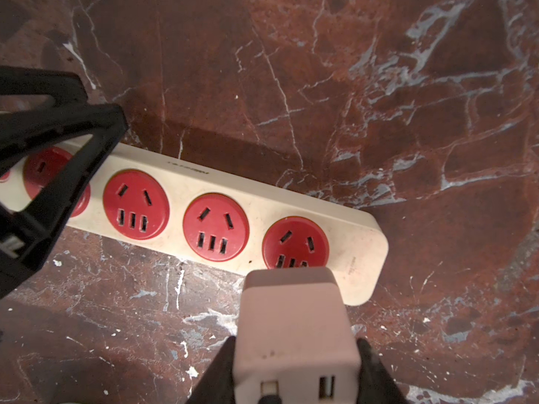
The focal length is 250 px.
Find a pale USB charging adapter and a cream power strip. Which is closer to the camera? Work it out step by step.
Pale USB charging adapter: pixel (296, 356), depth ≈ 7.7 cm
Cream power strip: pixel (202, 215), depth ≈ 13.4 cm
Compare the depths: 7.7 < 13.4
Closer to the camera: pale USB charging adapter
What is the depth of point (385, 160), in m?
0.150
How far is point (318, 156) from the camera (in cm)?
15.2
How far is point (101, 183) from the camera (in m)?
0.135
